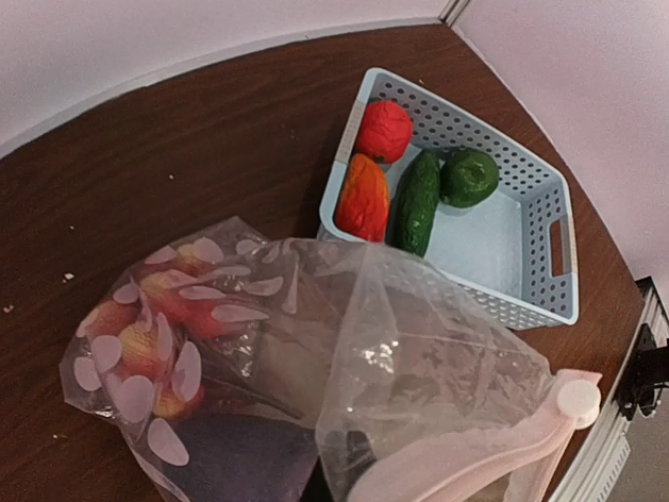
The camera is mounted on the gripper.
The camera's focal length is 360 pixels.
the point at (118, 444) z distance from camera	23.0 cm
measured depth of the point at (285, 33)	46.2 cm
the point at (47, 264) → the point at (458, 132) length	46.0 cm
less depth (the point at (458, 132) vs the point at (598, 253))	The point at (458, 132)
